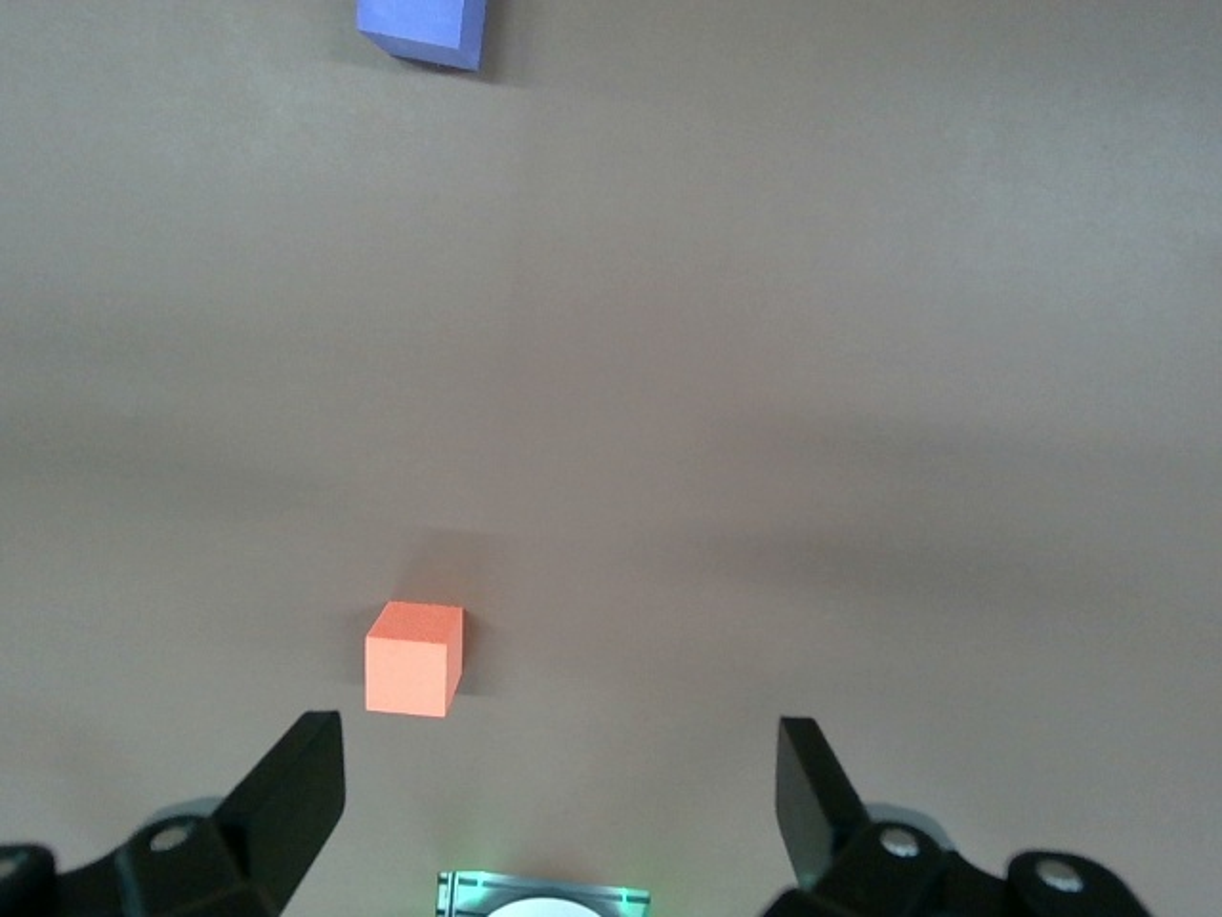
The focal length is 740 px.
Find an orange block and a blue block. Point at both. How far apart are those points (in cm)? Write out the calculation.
Orange block: pixel (413, 640), depth ~ 54.2 cm
Blue block: pixel (417, 29), depth ~ 41.8 cm
Difference across the image ~ 38.0 cm
Depth difference = 54.2 - 41.8 = 12.4 cm
Distance = sqrt(difference across the image**2 + depth difference**2) = sqrt(38.0**2 + 12.4**2) = 40.0 cm
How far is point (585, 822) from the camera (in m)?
0.657
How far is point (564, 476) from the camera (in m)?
0.560
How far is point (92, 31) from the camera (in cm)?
47.3
